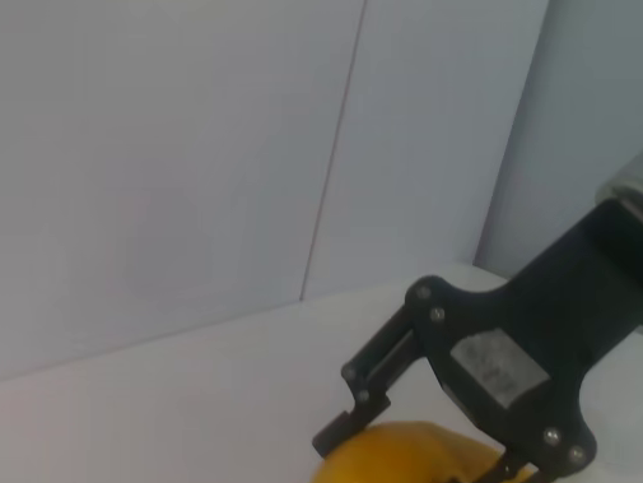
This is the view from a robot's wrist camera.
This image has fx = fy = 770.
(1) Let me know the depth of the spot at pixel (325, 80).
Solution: Looks like 65.2 cm.
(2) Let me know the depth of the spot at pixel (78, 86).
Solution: Looks like 47.1 cm.
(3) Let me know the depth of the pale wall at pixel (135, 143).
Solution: Looks like 52.0 cm.
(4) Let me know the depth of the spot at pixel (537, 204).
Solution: Looks like 99.4 cm.
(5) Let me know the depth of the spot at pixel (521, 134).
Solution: Looks like 99.5 cm.
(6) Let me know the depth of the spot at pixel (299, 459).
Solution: Looks like 49.6 cm.
